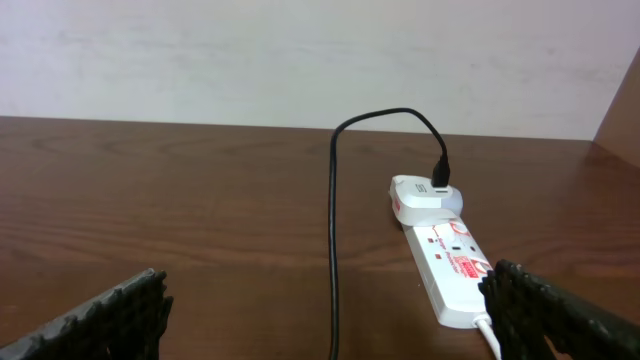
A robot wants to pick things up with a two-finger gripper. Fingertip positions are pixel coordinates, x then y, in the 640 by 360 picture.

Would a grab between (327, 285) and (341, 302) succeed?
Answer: No

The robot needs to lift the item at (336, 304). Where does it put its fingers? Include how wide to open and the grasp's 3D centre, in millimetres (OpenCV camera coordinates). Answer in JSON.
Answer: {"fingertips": [[312, 291], [357, 295]], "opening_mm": 40, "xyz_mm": [16, 102, 287]}

